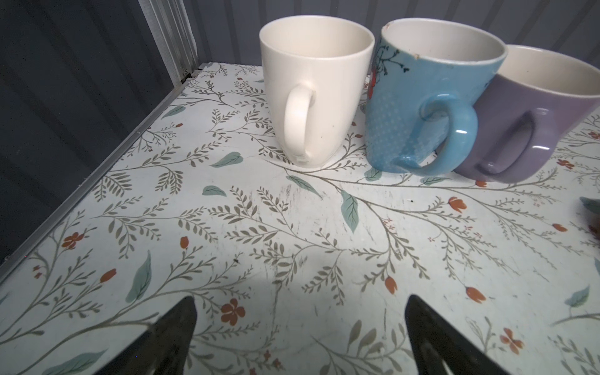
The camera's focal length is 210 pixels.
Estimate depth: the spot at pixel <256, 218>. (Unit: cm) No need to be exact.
18 centimeters.
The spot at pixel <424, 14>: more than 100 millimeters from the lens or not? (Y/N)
Y
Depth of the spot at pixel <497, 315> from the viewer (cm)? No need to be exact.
The camera is 14 centimeters from the spot at pixel <497, 315>.
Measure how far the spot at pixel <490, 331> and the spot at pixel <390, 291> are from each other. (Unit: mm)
The distance is about 61 millimeters.
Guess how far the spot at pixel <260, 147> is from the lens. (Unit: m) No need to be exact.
The camera is 0.23 meters from the spot at pixel <260, 147>.
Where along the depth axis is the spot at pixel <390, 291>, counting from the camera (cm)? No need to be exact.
14 centimeters or so.
